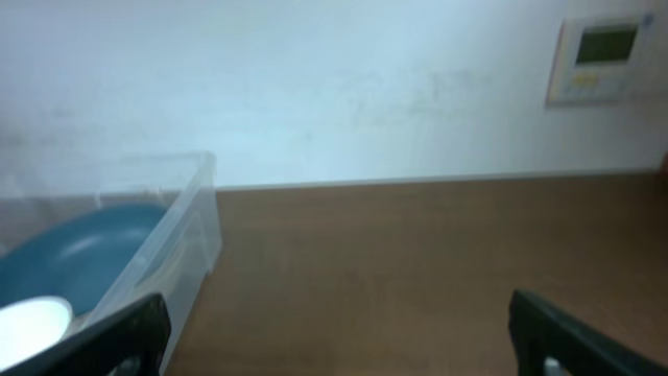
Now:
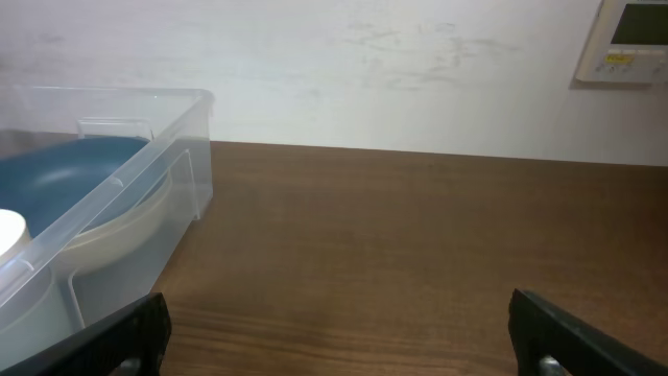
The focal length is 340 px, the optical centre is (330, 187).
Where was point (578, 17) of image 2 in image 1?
[541, 46]
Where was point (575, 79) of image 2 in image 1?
[548, 101]
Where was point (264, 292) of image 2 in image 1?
[278, 338]
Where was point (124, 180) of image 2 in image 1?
[148, 256]
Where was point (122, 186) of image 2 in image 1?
[146, 263]
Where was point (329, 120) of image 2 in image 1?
[324, 160]
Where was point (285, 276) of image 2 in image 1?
[296, 319]
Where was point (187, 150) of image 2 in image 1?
[197, 212]
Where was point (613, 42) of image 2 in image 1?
[576, 65]
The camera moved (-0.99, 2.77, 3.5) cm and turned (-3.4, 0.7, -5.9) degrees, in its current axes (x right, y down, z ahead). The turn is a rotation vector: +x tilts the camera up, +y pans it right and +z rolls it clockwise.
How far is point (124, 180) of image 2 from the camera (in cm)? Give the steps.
Same point in image 1: (148, 256)
Lens distortion: small
Corrected for the turn = (148, 256) rotated by (3.4, -0.7, 5.9) degrees = (139, 216)
Shift in y = 216 - 180 = 36 px
Pixels from centre = 216 - 187 = 29 px
Depth = (focal length * move down - pixels from centre * move ahead) / shift = (340 * 2.77 - 29 * 3.5) / 36 = (941.8 - 101.5) / 36 = 840.3 / 36 = 23.3 cm
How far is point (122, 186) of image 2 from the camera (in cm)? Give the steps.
Same point in image 1: (146, 263)
Lens distortion: small
Corrected for the turn = (146, 263) rotated by (3.4, -0.7, 5.9) degrees = (137, 223)
Shift in y = 223 - 186 = 37 px
Pixels from centre = 223 - 187 = 36 px
Depth = (focal length * move down - pixels from centre * move ahead) / shift = (340 * 2.77 - 36 * 3.5) / 37 = (941.8 - 126) / 37 = 815.8 / 37 = 22.0 cm
